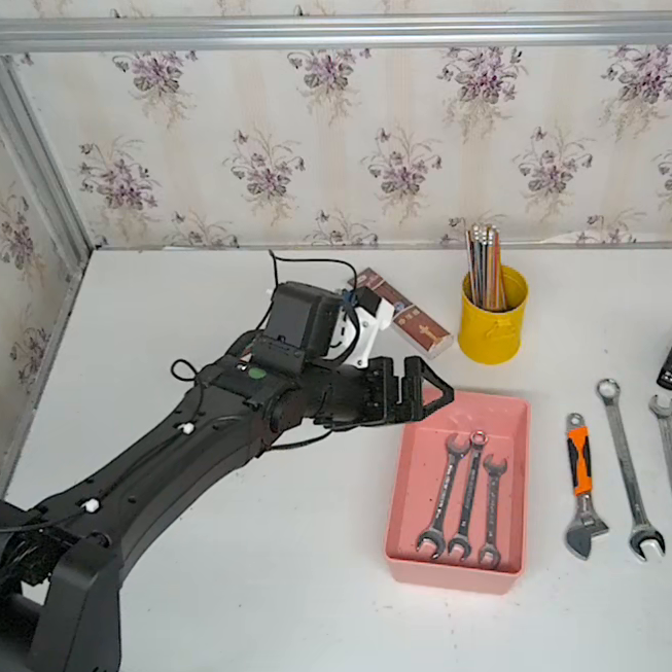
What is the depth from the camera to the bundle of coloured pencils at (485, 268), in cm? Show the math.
Real size ≈ 11.7 cm
Opposite edges: (485, 226), (485, 310)
Size in the image = 310 - 226 = 84 px
Focal length ≈ 750 px
Depth = focal length · real size / size in the image = 750 · 11.7 / 84 = 104.5 cm
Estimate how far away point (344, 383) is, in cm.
73.6
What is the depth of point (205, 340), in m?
0.69
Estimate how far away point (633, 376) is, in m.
1.06
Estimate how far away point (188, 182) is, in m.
1.17
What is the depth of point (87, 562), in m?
0.43
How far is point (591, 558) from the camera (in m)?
0.90
